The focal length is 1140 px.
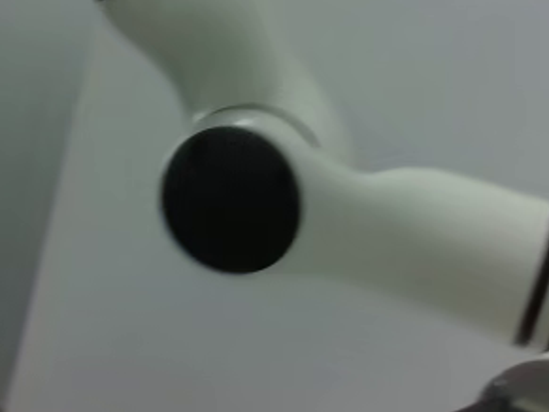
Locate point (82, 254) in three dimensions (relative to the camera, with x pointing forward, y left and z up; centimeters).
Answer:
(83.4, 14.1, -3.5)

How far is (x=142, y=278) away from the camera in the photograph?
0.828 meters

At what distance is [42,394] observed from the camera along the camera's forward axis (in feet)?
2.771

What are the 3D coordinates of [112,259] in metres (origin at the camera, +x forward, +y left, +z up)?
(0.831, 0.118, -0.039)

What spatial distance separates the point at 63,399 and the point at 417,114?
0.329 m

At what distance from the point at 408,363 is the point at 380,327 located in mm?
30

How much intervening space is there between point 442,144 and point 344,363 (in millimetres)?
167

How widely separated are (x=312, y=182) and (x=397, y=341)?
0.388 meters

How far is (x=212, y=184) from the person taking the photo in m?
0.436

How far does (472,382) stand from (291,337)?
12.6 centimetres

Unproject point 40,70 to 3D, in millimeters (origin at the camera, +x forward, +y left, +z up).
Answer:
(2867, 596, 343)

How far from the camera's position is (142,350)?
83.1 centimetres

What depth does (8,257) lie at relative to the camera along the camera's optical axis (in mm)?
2935

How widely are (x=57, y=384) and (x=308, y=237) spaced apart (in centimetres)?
45.4

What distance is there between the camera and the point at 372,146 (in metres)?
0.798

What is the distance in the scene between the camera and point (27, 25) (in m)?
2.867

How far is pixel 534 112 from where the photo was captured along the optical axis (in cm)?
78.0

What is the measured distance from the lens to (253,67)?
1.485 feet
